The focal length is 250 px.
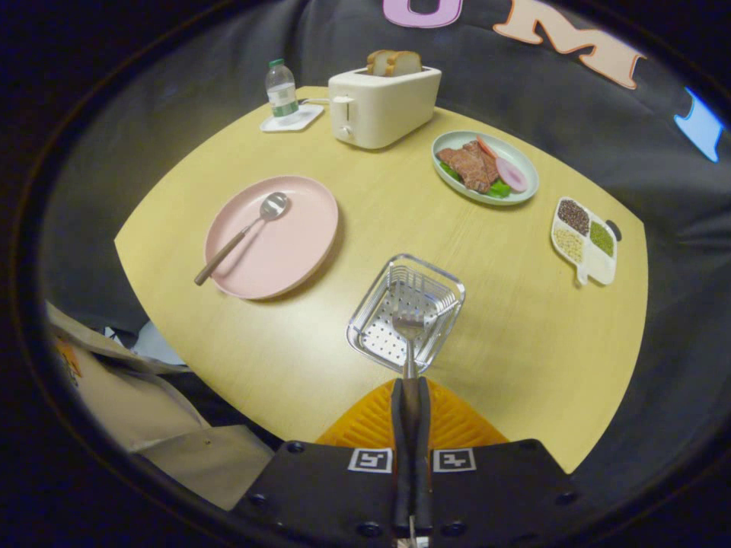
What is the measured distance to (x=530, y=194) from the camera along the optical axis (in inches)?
13.07

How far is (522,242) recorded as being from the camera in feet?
1.08

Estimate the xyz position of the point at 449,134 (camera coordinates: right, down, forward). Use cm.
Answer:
(14.4, -31.2, 38.8)

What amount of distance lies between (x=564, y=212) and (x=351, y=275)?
0.39 meters

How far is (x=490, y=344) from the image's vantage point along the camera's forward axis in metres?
0.28

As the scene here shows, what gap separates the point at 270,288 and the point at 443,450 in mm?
312

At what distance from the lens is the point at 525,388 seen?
25.5cm

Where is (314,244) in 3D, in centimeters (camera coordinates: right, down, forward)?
(-7.4, -4.7, 34.7)

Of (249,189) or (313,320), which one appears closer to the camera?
(313,320)

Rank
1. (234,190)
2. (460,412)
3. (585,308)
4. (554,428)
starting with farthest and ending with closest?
(234,190)
(585,308)
(554,428)
(460,412)

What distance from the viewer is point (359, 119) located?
1.117 ft

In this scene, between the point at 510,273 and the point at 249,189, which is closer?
the point at 510,273

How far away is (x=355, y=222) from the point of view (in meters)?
0.37

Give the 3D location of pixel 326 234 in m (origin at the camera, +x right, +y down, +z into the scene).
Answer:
(-0.057, -0.063, 0.348)

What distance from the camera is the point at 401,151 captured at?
0.42 m

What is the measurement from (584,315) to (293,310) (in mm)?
441

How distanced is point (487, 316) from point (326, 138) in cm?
49.3

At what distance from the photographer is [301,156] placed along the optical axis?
434 mm

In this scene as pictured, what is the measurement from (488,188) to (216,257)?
410 mm

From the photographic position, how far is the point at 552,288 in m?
0.30

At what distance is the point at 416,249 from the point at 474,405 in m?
0.26

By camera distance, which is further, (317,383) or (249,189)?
(249,189)

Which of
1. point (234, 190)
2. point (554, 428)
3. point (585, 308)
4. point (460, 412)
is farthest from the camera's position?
point (234, 190)
